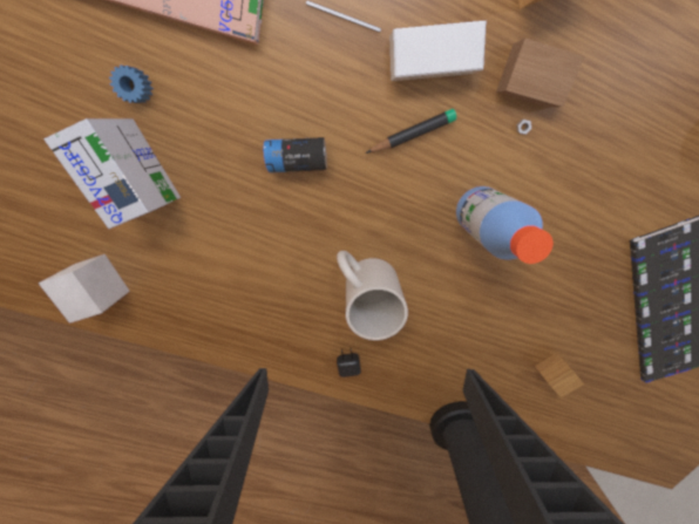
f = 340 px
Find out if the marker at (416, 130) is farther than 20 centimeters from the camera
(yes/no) yes
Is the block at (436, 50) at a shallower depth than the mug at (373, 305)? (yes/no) yes
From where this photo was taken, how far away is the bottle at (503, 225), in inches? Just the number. 11.7
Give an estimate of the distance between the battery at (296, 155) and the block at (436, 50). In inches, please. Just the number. 6.4
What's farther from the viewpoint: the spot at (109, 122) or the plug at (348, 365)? plug at (348, 365)
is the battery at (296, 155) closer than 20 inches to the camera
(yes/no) yes
